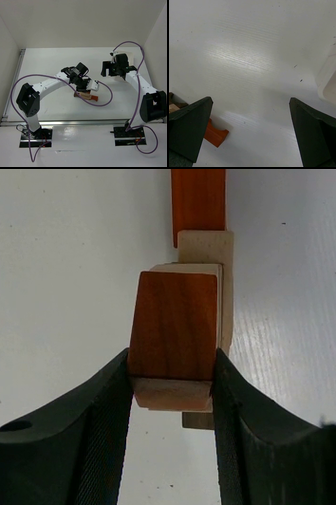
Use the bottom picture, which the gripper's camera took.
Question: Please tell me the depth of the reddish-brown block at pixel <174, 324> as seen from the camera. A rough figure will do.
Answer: about 5 inches

